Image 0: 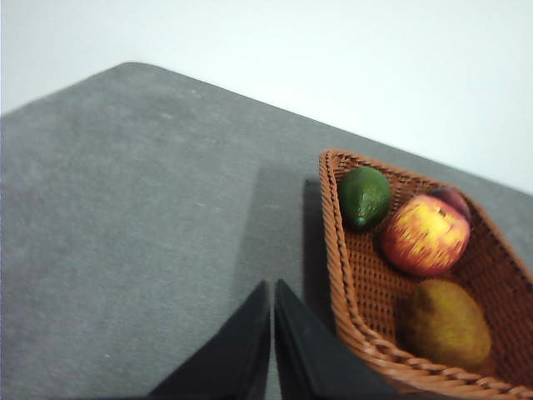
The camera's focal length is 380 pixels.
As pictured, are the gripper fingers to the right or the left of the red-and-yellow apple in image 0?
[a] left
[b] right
a
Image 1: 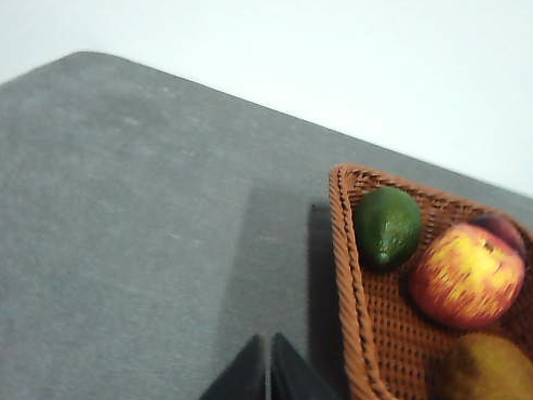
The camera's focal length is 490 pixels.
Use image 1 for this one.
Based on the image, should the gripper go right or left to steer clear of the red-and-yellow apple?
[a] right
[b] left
b
